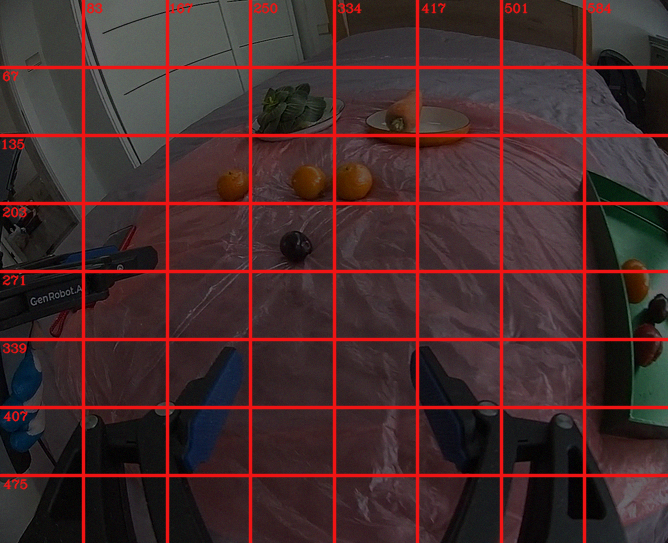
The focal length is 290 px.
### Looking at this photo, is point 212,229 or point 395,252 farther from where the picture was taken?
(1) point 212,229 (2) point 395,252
1

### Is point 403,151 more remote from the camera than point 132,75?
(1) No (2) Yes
1

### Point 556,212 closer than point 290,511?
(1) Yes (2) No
2

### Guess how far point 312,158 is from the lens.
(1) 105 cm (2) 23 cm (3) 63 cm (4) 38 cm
4

